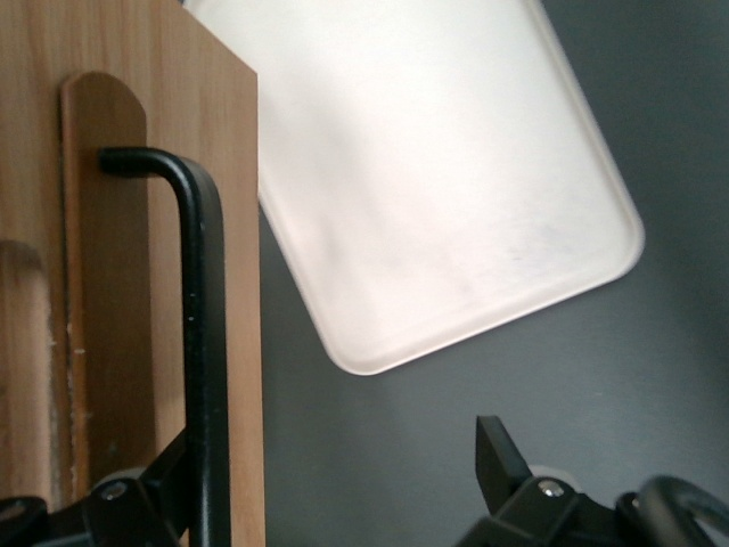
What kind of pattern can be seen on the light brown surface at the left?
Wood grain

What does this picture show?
A robot gripper's open fingers reach toward a wooden panel with a black handle, next to a white tray with rounded corners on a dark grey surface.

What's the depth to the handle at pixel <204, 342> in cm?
11.9 centimeters

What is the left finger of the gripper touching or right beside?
A black bar handle

What is the depth value of the spot at pixel <605, 260> in cm?
35.0 centimeters

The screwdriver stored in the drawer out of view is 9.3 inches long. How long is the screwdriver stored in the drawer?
The screwdriver is 9.3 inches long.

